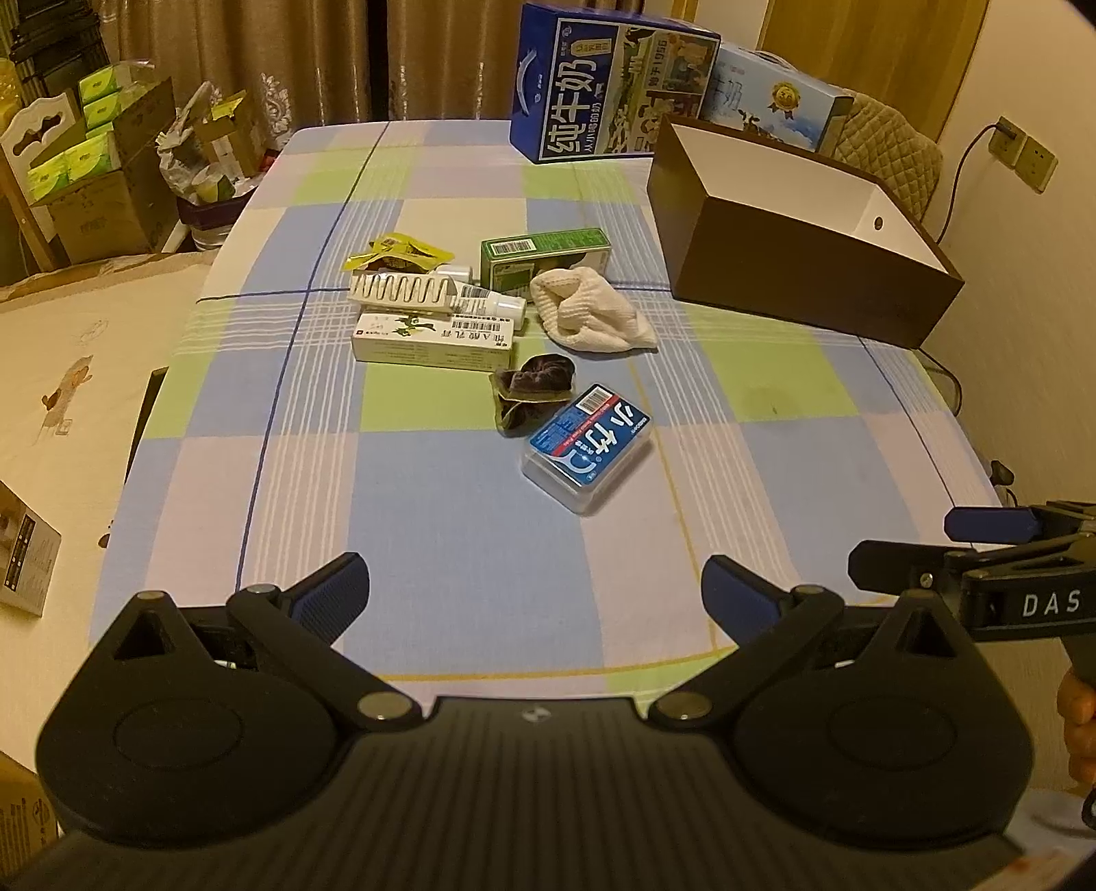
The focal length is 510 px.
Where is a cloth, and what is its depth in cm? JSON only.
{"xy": [583, 314], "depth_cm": 40.4}
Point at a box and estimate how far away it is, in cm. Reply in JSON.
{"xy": [599, 75], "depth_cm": 55.5}
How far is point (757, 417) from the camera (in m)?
0.41
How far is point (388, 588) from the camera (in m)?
0.29
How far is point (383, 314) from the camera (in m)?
0.40
